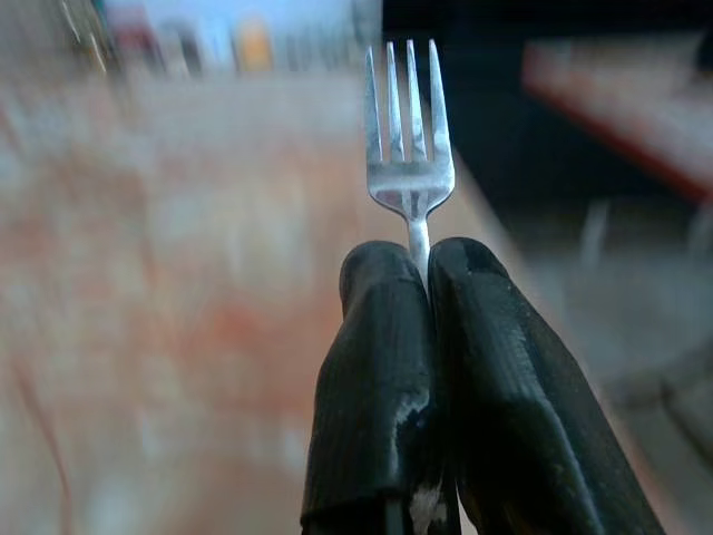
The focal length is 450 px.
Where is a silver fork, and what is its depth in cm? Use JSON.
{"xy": [412, 188], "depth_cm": 11.7}
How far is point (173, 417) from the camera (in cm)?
19.9
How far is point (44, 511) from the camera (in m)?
0.17
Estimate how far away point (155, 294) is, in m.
0.27
